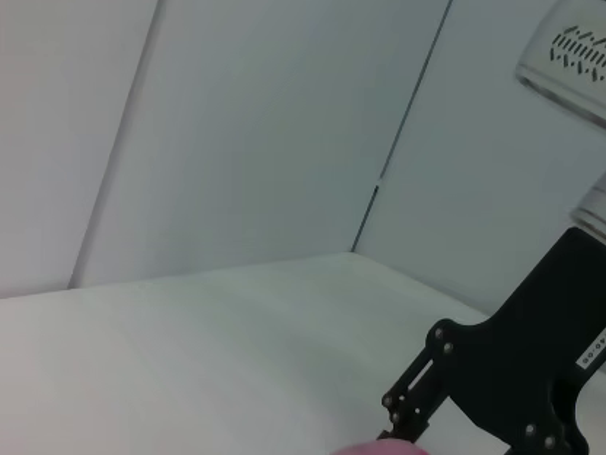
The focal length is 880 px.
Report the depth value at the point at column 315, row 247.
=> about 84.2cm
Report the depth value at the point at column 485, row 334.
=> about 38.3cm
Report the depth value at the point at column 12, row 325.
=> about 49.2cm
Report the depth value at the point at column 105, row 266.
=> about 59.1cm
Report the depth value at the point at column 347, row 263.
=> about 86.8cm
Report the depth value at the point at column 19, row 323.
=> about 50.0cm
